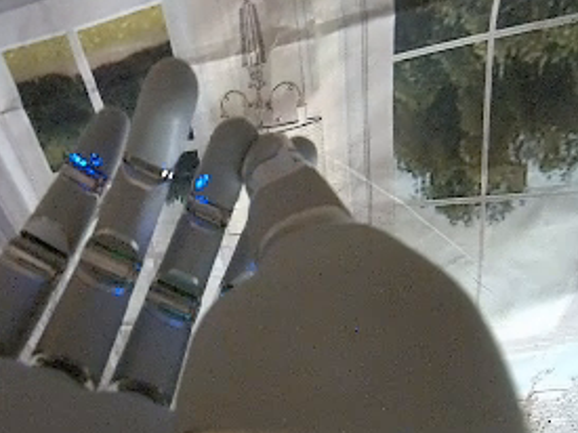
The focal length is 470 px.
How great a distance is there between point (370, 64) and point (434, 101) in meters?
0.066

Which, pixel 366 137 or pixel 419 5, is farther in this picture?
pixel 366 137

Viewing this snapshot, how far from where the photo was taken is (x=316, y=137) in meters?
0.475

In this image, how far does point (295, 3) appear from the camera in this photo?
422mm

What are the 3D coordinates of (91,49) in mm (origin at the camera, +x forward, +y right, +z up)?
(428, -185, 144)

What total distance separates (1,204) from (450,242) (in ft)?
1.597

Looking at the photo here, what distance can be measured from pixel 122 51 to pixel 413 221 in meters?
0.319

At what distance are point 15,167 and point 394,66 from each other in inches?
15.39

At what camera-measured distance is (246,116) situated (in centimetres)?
46.5

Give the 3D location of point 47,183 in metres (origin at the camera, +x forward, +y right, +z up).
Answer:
(0.491, -0.272, 0.036)

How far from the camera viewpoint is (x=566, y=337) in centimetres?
56.5

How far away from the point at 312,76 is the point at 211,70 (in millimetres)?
92

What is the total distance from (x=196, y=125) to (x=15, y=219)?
9.60 inches

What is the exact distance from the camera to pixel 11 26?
41.1cm

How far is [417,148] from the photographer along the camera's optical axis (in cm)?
48.3

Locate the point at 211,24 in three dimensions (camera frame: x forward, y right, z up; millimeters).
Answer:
(433, -73, 156)

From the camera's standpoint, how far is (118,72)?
44.2cm

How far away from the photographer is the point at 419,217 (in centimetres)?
50.2

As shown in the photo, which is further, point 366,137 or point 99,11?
point 366,137

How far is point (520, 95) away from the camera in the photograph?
1.510ft
